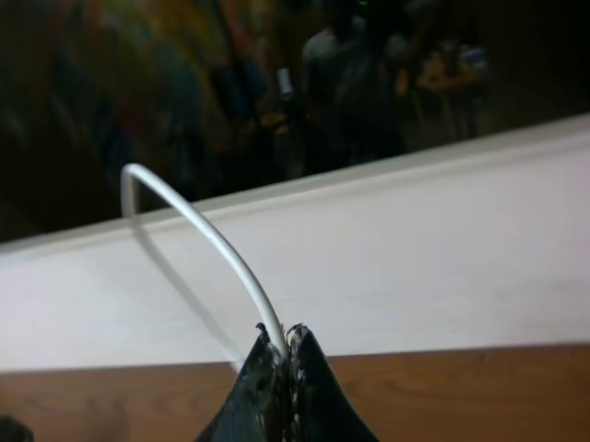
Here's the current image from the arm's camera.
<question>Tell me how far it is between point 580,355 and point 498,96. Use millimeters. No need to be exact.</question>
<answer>450 mm</answer>
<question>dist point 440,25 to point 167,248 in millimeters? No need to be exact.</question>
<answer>622 mm</answer>
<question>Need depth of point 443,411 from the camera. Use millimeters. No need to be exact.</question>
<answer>663 mm</answer>
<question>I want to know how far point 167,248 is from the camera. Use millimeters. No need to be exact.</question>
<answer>788 mm</answer>
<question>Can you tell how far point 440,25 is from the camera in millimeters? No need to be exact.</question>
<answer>623 mm</answer>
